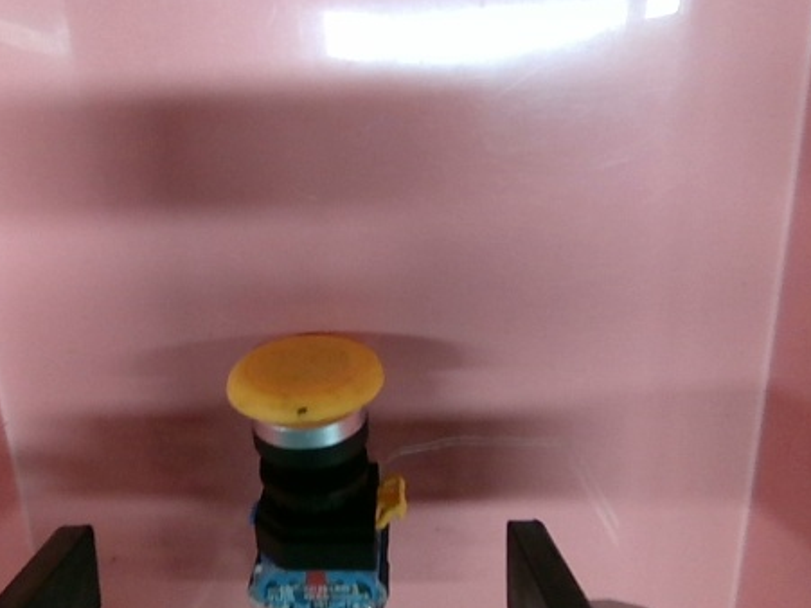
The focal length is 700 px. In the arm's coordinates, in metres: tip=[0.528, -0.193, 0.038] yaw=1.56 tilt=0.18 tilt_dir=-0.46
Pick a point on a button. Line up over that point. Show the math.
Button: pixel (311, 482)
Spot straight below the gripper: (309, 513)
Offset right in the image ≈ 0.001 m
Offset up in the image ≈ 0.009 m
Image right, in the arm's axes = (cos(yaw), sin(yaw)) = (cos(1.56), sin(1.56)) = (0.011, 1.000)
Image up, in the arm's axes = (-sin(yaw), cos(yaw)) = (-1.000, 0.011)
Move = offset right * image right + offset up * image up = 0.001 * (0.011, 1.000) + 0.009 * (-1.000, 0.011) = (-0.009, 0.001) m
Target = tip + move = (0.528, -0.193) + (-0.009, 0.001) = (0.519, -0.192) m
Length of the move = sqrt((-0.009)^2 + 0.001^2) = 0.009 m
Lined up before the move (within 0.02 m)? 0.009 < 0.02, so yes
